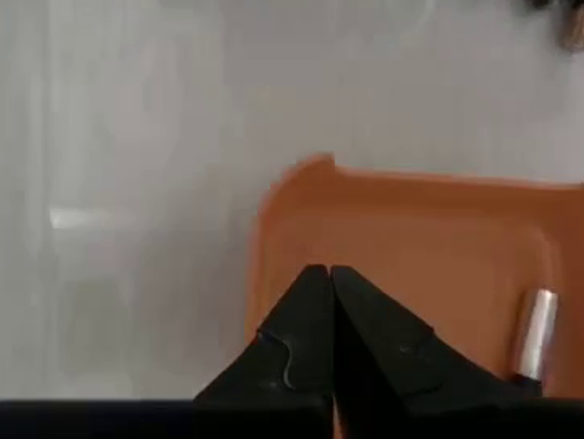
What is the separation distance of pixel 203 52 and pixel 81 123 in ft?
0.192

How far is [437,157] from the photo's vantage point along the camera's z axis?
23.8 centimetres

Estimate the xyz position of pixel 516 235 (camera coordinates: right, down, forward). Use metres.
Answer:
(0.099, 0.007, 0.235)

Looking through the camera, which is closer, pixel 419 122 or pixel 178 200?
pixel 178 200

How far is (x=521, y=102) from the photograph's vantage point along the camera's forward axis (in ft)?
0.814

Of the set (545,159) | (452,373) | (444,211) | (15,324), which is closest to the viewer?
(452,373)

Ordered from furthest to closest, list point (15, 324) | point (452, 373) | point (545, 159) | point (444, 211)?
point (545, 159) → point (444, 211) → point (15, 324) → point (452, 373)

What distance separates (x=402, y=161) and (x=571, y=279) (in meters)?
0.087

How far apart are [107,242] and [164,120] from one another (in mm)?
54

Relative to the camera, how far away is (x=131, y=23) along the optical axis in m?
0.216

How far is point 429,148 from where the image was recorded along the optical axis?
23.7 cm

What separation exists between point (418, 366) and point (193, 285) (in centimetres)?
15.7

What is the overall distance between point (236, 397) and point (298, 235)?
0.160 meters

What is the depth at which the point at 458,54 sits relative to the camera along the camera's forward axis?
244 millimetres

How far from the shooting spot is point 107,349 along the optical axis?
0.670 ft

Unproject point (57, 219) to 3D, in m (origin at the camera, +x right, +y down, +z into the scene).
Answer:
(-0.093, 0.000, 0.204)

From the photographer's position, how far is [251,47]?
22.5 cm

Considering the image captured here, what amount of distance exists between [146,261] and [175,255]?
12 mm

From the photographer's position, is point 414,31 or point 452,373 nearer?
point 452,373

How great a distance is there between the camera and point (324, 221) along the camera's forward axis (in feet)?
0.720

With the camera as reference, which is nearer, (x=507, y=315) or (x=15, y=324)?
(x=15, y=324)

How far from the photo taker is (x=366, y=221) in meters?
0.223

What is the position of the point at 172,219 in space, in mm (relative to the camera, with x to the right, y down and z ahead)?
(-49, 0, 213)
